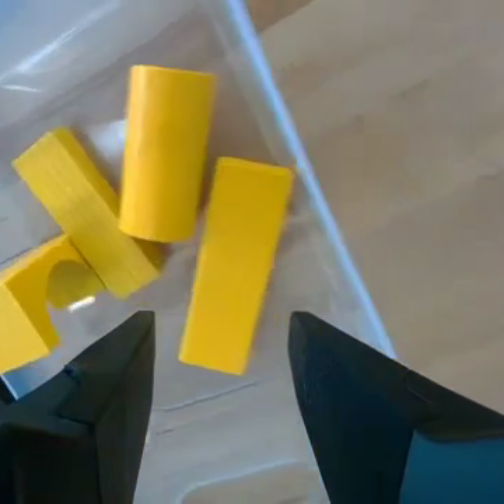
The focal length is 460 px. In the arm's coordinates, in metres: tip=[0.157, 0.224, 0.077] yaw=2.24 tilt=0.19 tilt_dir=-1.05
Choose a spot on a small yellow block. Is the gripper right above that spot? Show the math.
Small yellow block: at (251, 184)
Where the gripper would land: (249, 246)
Error right in the image ≈ 0.001 m
Error up in the image ≈ 0.025 m
Image right, in the arm's axes = (cos(yaw), sin(yaw)) = (cos(2.24), sin(2.24)) = (-0.620, 0.784)
Image up, in the arm's axes = (-sin(yaw), cos(yaw)) = (-0.784, -0.620)
Move = error right · image right + error up · image up = 0.001 · (-0.620, 0.784) + 0.025 · (-0.784, -0.620) = (-0.020, -0.015) m
New position = tip + move = (0.157, 0.224) + (-0.020, -0.015) = (0.137, 0.209) m
Distance to move = √((-0.020)² + (-0.015)²) = 0.025 m
Lined up (within 0.02 m)? 0.025 ≥ 0.02, so no
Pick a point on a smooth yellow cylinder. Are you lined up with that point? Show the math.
Smooth yellow cylinder: at (171, 93)
Where the gripper would land: (249, 246)
Error right in the image ≈ -0.027 m
Error up in the image ≈ 0.057 m
Image right, in the arm's axes = (cos(yaw), sin(yaw)) = (cos(2.24), sin(2.24)) = (-0.620, 0.784)
Image up, in the arm's axes = (-sin(yaw), cos(yaw)) = (-0.784, -0.620)
Move = error right · image right + error up · image up = -0.027 · (-0.620, 0.784) + 0.057 · (-0.784, -0.620) = (-0.028, -0.057) m
New position = tip + move = (0.157, 0.224) + (-0.028, -0.057) = (0.129, 0.167) m
Distance to move = √((-0.028)² + (-0.057)²) = 0.064 m
Lined up (within 0.02 m)? 0.064 ≥ 0.02, so no
